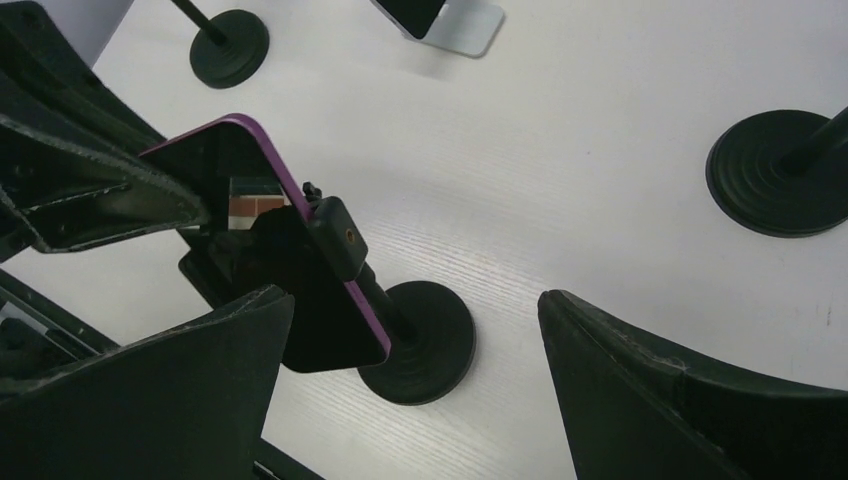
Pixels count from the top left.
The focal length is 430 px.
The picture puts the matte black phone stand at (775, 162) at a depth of 0.357 meters.
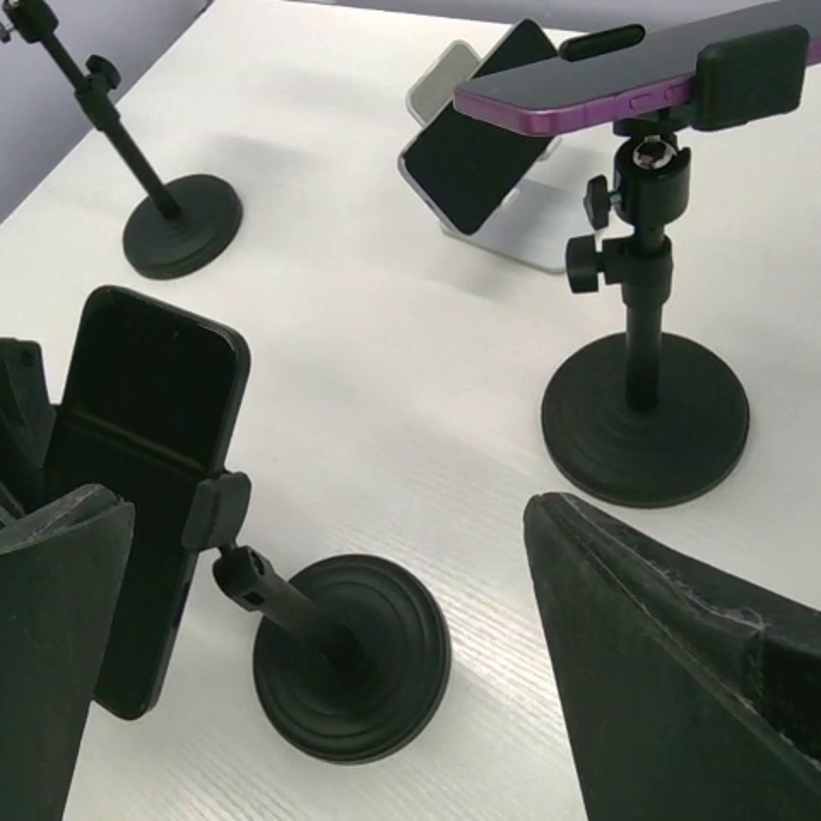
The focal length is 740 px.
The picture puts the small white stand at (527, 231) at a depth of 0.522 meters.
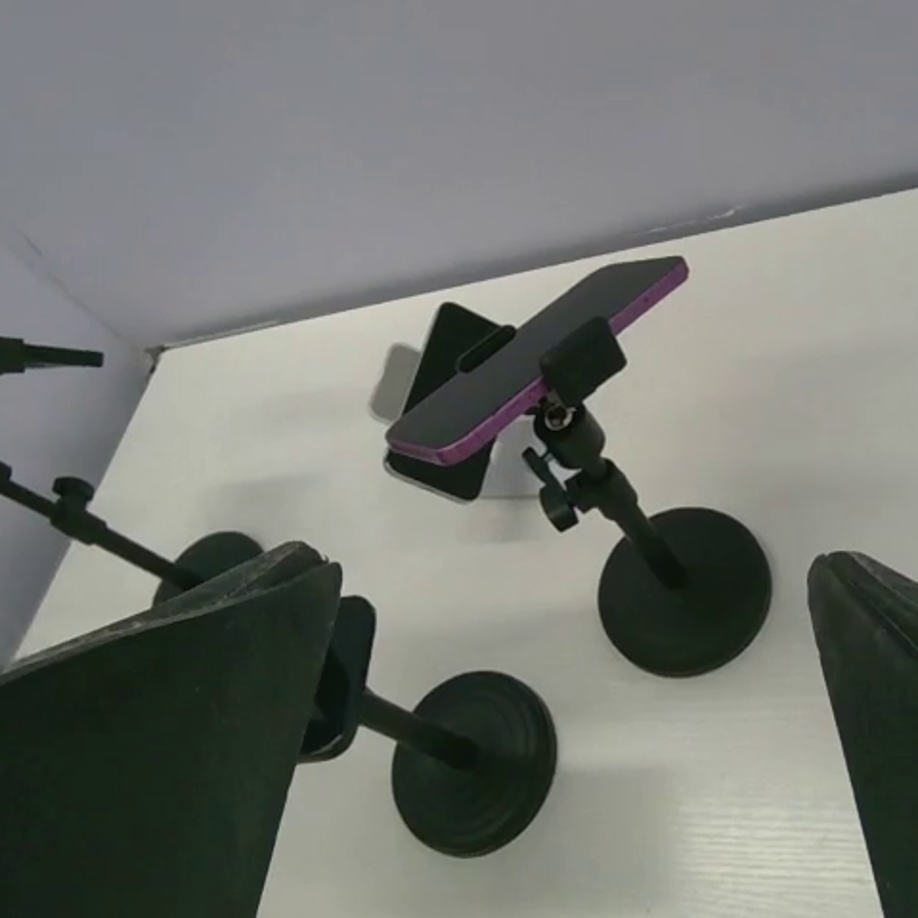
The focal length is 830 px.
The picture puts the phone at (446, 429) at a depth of 0.331 meters.
